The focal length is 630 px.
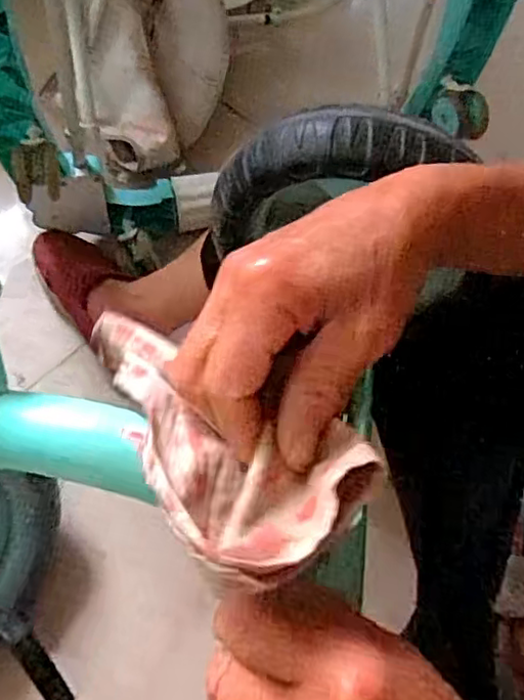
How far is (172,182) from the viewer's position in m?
0.830

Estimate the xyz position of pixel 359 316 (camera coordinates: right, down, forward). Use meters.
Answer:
(0.035, -0.016, 0.240)

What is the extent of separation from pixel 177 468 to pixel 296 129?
0.706 ft

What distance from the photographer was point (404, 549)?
1.677 ft

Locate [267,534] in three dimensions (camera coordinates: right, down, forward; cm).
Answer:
(0.0, 5.7, 24.5)

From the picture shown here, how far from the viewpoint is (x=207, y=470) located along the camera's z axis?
26.1 cm

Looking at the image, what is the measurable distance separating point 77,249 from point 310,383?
0.618 metres

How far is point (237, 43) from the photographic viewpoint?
36.66 inches

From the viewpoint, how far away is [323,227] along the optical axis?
241mm

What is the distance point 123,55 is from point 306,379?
0.696 meters

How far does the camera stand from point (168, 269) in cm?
71.4

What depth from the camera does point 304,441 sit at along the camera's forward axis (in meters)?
0.254

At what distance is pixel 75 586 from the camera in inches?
28.22

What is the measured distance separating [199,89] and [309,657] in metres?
0.764

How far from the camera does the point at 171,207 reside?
2.606ft

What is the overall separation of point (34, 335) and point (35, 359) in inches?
1.27

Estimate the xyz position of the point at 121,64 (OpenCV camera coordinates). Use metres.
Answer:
(-0.195, -0.389, 0.778)
